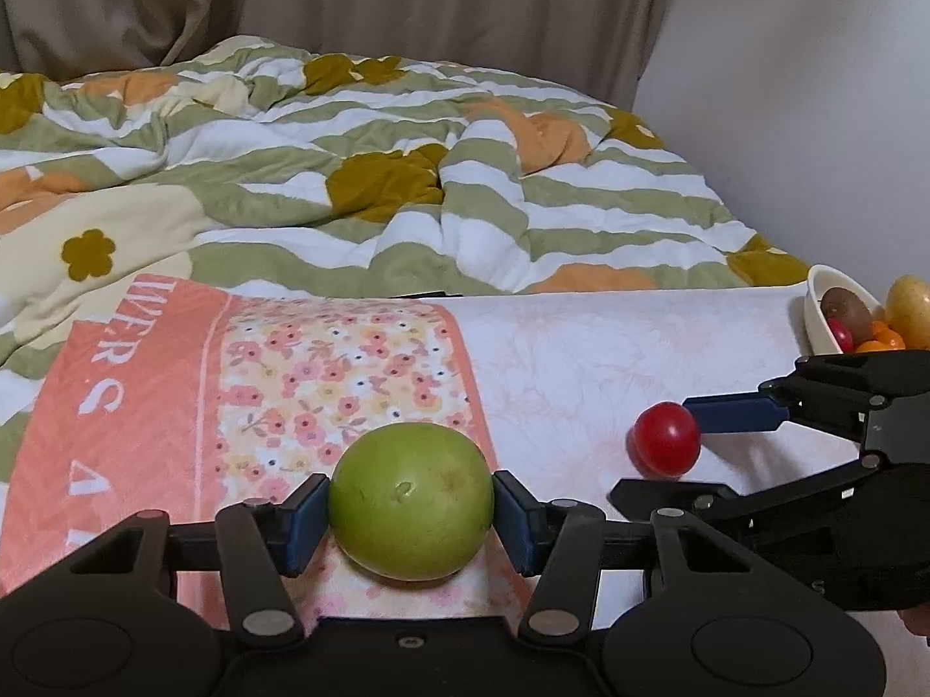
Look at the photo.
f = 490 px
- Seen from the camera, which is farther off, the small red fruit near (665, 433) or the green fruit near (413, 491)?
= small red fruit
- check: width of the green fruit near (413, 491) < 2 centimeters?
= no
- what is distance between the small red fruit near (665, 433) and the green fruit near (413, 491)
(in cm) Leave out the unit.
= 12.0
